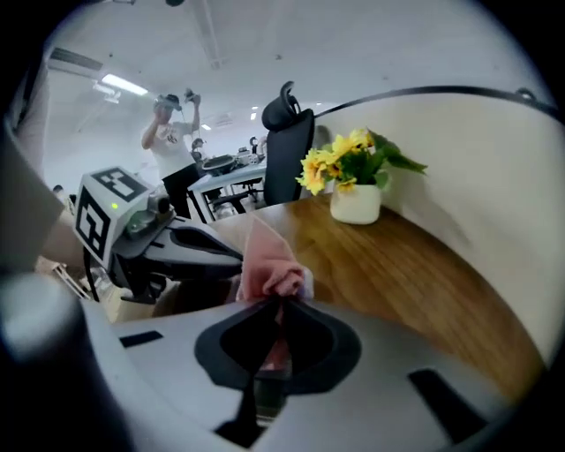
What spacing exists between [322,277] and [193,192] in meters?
1.169

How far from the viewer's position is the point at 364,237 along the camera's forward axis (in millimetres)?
217

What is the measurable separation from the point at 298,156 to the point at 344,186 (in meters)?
0.302

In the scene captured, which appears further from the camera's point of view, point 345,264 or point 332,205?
point 332,205

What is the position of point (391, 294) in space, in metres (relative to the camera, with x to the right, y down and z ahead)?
(0.133, 0.081, 0.126)

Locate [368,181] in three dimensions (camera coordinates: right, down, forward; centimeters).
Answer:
(15.8, -8.7, 21.4)

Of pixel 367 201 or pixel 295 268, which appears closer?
pixel 295 268

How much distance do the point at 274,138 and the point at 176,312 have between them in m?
0.811

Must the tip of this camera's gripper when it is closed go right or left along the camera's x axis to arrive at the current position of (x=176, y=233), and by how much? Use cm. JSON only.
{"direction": "left", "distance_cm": 12.1}

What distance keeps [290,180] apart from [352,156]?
1.109 feet

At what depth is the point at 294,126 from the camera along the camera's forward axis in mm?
451

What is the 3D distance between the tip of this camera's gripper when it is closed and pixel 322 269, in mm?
96

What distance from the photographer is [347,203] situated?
0.237 meters

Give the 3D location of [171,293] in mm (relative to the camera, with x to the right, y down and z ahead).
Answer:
(-176, 104, 163)

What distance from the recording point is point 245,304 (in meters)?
0.085

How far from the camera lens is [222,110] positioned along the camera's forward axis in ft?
9.006

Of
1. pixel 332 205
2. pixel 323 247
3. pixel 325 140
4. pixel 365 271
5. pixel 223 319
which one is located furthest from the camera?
pixel 325 140

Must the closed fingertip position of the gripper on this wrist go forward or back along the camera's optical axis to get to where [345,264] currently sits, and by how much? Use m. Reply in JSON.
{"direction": "forward", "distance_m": 0.073}

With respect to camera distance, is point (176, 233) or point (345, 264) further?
point (345, 264)

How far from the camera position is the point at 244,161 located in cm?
135.0

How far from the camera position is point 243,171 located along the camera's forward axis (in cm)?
101.2

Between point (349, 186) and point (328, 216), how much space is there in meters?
0.090

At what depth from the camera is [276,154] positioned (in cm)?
64.3

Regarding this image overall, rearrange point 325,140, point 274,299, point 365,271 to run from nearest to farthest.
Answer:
1. point 274,299
2. point 365,271
3. point 325,140

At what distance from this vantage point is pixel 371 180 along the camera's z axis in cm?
21.3

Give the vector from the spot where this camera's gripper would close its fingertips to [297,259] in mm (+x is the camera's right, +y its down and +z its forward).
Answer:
(29, -5, 97)

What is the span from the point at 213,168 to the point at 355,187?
3.666 feet
